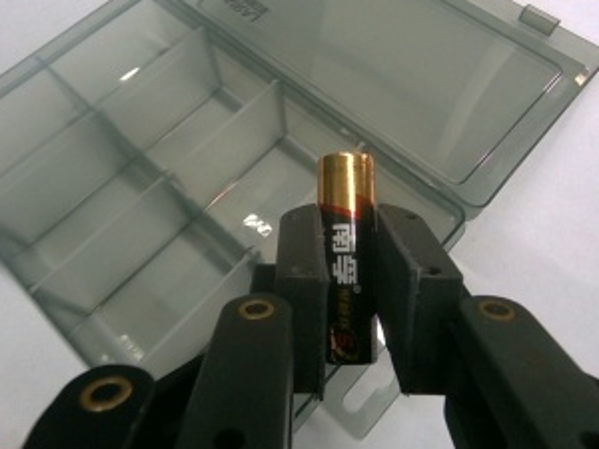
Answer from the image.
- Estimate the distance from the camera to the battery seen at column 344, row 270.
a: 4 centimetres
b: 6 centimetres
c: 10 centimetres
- c
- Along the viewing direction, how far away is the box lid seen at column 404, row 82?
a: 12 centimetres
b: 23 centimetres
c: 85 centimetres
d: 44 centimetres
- b
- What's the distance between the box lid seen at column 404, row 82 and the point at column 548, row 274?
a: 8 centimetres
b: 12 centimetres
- b
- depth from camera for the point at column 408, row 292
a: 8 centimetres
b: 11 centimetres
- a
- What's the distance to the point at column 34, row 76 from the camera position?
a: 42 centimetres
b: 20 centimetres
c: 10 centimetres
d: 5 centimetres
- b
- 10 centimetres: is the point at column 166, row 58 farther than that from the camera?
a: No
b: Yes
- b
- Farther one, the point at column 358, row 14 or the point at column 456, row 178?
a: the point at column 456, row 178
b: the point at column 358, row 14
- b
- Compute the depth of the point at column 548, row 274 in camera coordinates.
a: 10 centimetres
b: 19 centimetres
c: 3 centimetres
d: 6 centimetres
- b
